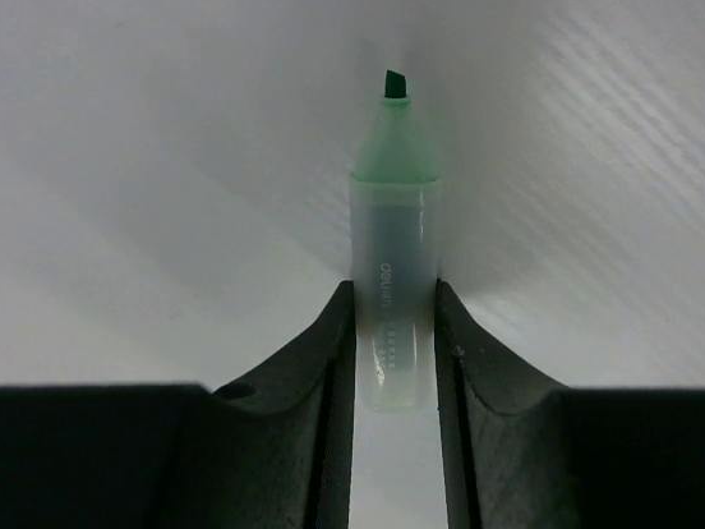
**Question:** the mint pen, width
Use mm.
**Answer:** 23

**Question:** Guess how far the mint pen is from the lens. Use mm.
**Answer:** 121

